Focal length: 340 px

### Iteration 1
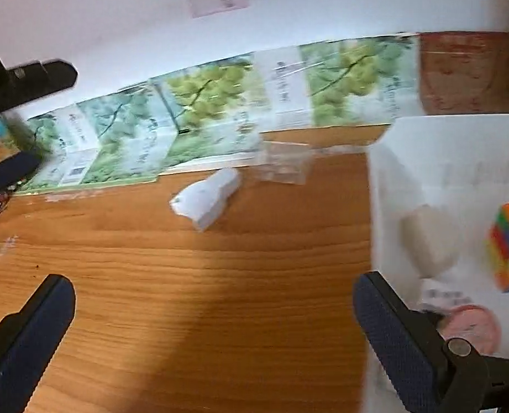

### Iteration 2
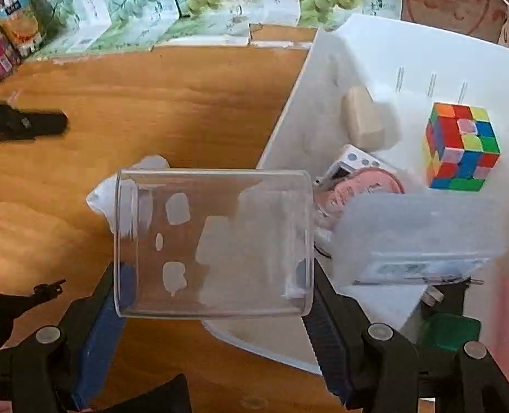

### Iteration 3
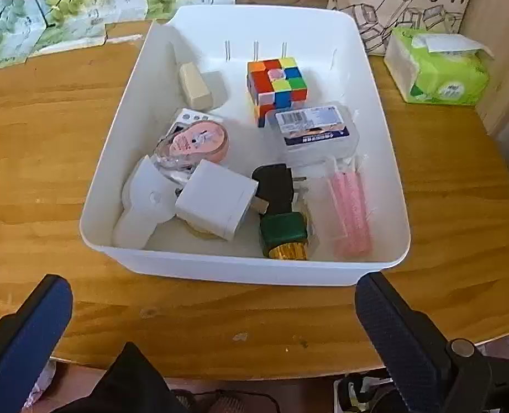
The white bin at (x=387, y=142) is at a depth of 268 millimeters.
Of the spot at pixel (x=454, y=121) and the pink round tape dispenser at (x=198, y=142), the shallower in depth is the pink round tape dispenser at (x=198, y=142).
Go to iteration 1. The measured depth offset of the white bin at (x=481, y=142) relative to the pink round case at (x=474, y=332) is 86 millimeters.
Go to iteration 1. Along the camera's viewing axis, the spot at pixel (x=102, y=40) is 405 millimeters out.
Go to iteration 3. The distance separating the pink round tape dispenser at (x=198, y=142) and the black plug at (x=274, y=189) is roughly 84 millimeters.
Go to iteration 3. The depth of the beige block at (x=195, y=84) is 359 millimeters.
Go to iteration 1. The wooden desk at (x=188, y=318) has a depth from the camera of 298 millimeters.
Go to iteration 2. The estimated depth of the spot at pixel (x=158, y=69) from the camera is 430 millimeters.
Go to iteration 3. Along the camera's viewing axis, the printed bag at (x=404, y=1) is 366 millimeters out.
